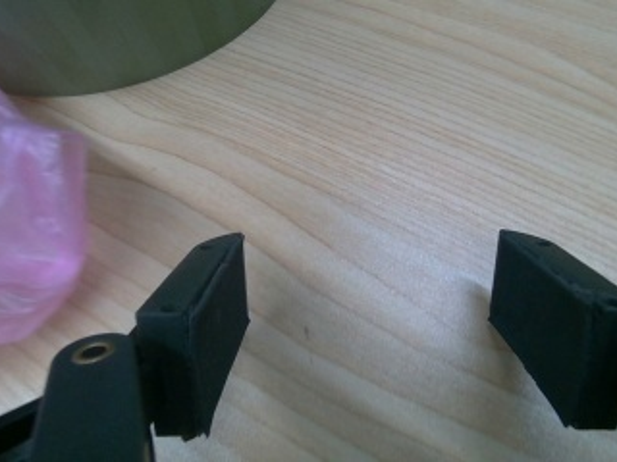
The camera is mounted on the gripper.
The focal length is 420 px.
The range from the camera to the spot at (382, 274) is 11.3 cm.
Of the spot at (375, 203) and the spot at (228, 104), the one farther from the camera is the spot at (228, 104).
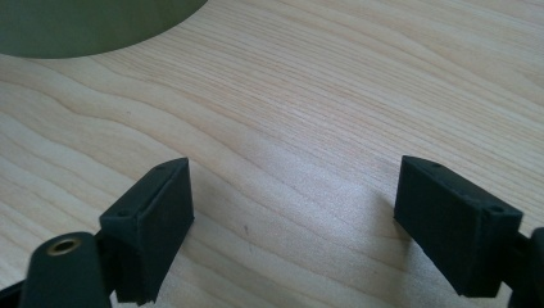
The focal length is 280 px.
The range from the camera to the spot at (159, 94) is 13.1 cm.
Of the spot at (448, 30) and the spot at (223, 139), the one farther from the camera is the spot at (448, 30).
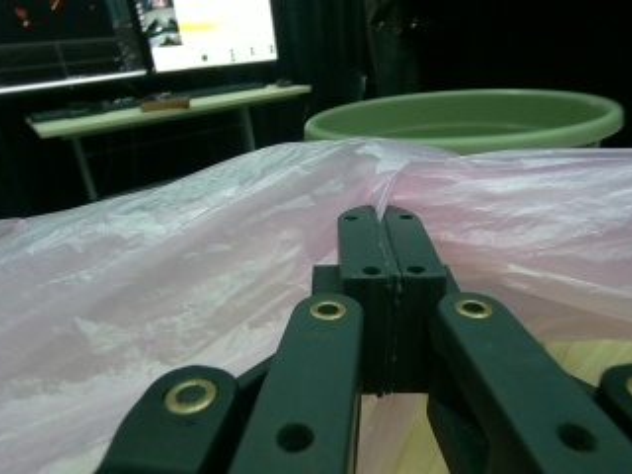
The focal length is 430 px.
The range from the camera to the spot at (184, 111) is 153.3 cm.
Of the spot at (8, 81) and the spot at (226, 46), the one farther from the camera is the spot at (226, 46).
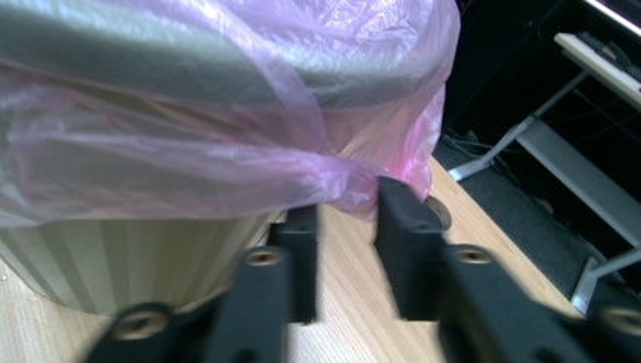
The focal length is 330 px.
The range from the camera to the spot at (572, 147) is 158.0 cm.
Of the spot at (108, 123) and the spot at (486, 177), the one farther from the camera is the spot at (486, 177).
